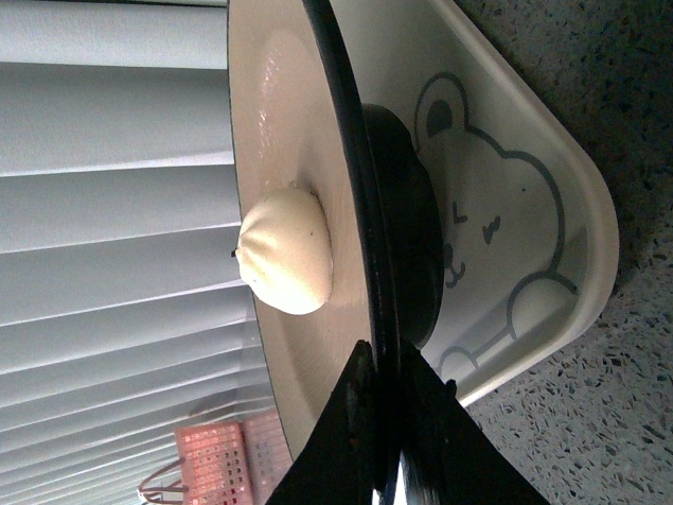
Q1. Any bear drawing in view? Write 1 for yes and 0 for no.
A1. 1

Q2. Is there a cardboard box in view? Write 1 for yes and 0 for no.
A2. 0

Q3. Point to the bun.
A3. x=286, y=250

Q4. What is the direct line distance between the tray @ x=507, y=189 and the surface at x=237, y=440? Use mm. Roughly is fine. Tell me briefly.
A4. Close to 1157 millimetres.

